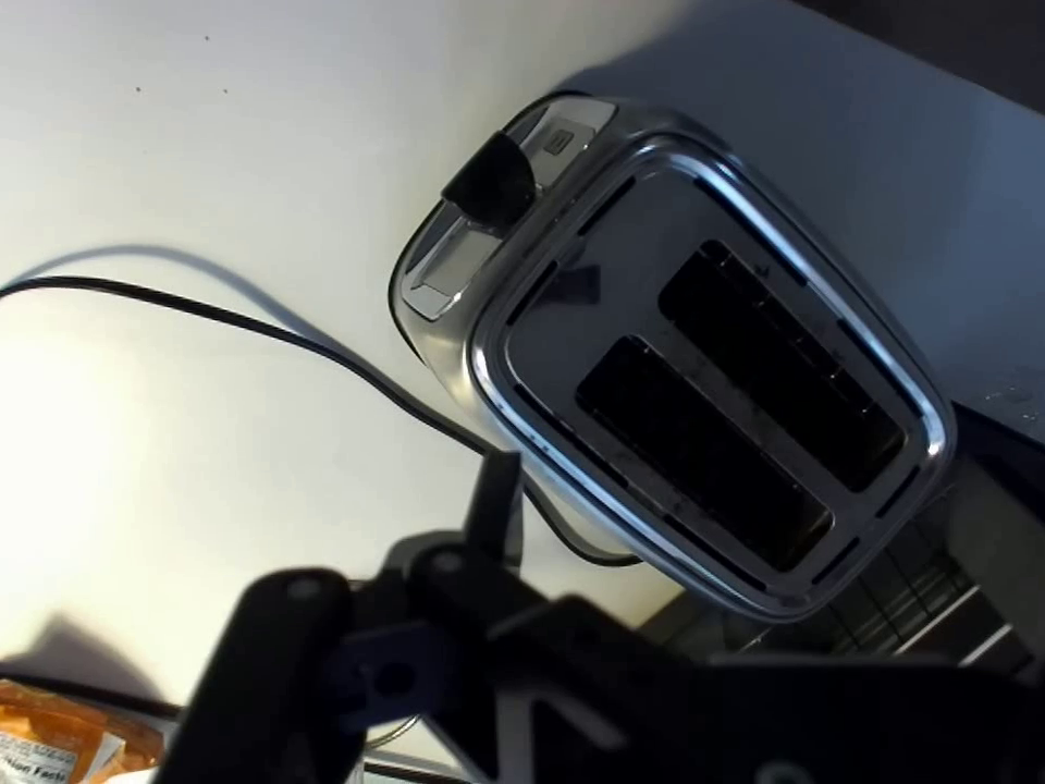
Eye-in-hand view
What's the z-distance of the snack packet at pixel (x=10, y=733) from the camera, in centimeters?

41.8 cm.

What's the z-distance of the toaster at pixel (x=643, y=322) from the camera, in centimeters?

32.0 cm.

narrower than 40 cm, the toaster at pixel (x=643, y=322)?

Yes.

